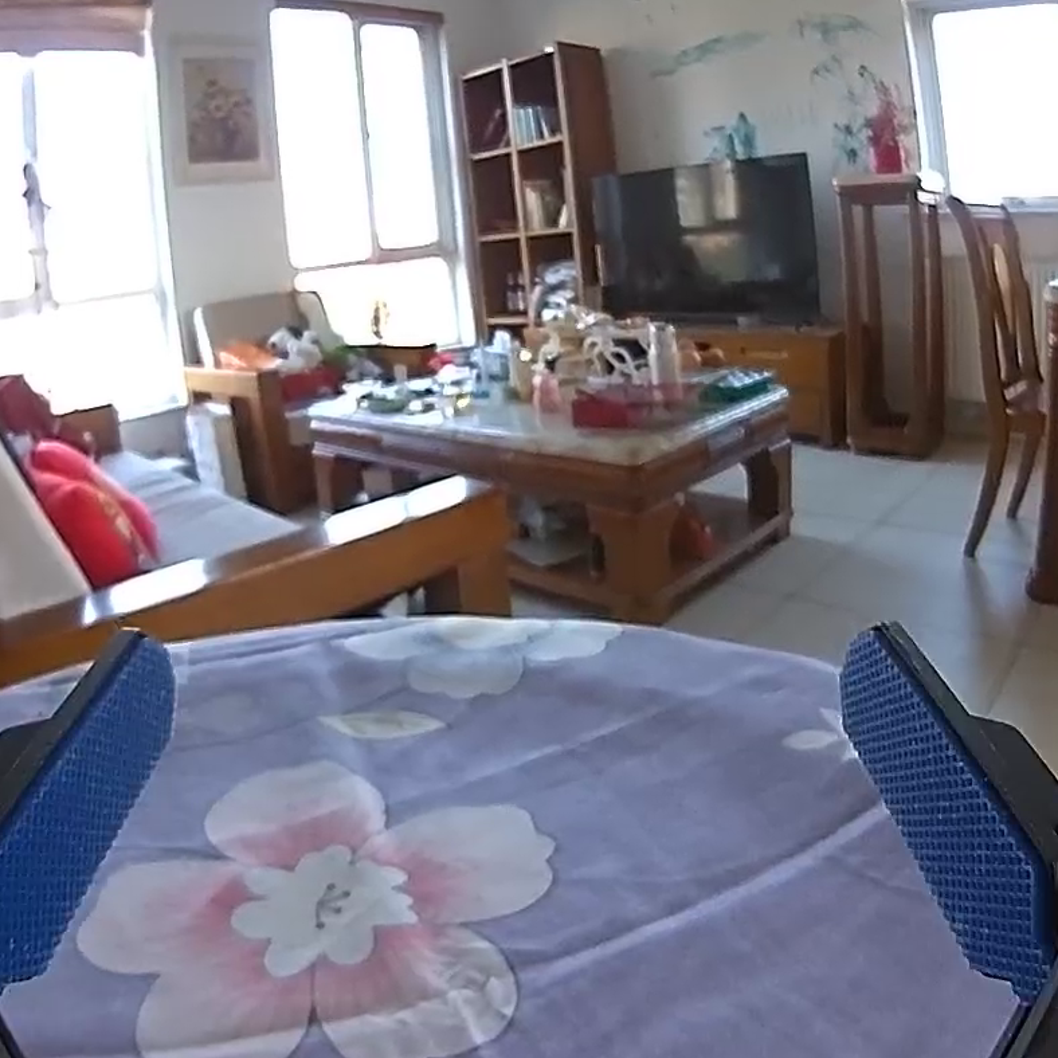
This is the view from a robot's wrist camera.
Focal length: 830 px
### Someone directly in front of the camera, looking back at it, wants to face the TV. Should they turn right or left?
[1] left
[2] right
1

### From the middle of the image, which direction, left or right, should a sideways sweep go so that it reaches the border having never met the TV?
[1] left
[2] right
1

